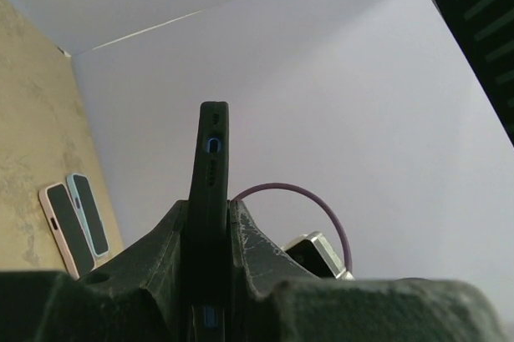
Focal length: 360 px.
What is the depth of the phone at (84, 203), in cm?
63.0
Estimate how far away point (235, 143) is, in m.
0.858
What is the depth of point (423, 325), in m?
0.030
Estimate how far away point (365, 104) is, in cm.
86.9
